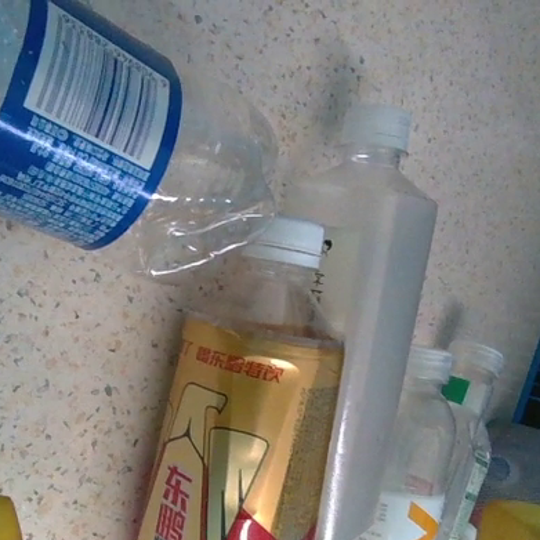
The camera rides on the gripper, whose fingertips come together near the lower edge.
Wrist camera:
how do i move the hand so it points straight at the blue-label bottle at (60, 112), left/right and up/down
[centimeters] Answer: It needs 4.0 cm to the left and 6.2 cm up.
I need to line up with the frosted bottle at (370, 344). How far sideways in centimeters? Answer: It's 5.4 cm to the right.
What is the depth value of the blue-label bottle at (60, 112) in centimeters? Answer: 11.4 cm, roughly.
How far forward along the gripper's axis does the frosted bottle at (370, 344) sit relative to the gripper's fingertips in centimeters? Answer: Still 14.0 cm.
Could you work out how far sideways the hand must move to line up with the red-gold bottle at (225, 510) in centimeters? Answer: About 0.7 cm to the left, I think.
Give me the depth of the red-gold bottle at (225, 510). [centimeters] Answer: The depth is 18.9 cm.
